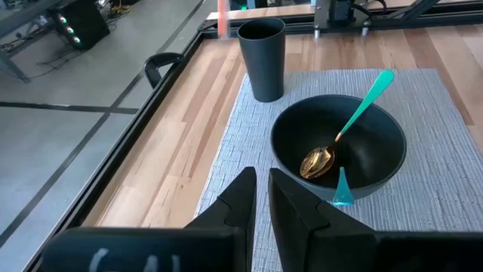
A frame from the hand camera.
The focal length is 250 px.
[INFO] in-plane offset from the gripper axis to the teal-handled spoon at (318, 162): 9.3 centimeters right / 9.2 centimeters down
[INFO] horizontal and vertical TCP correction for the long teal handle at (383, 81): 16.9 centimeters right / 1.8 centimeters up
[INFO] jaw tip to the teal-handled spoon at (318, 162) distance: 24.9 centimeters
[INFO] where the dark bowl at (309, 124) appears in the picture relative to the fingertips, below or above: above
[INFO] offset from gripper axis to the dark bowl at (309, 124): 8.7 centimeters right / 4.8 centimeters down
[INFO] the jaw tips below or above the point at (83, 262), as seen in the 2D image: above
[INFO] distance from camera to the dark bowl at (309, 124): 36.3 centimeters
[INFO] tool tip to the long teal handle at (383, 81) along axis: 22.4 centimeters
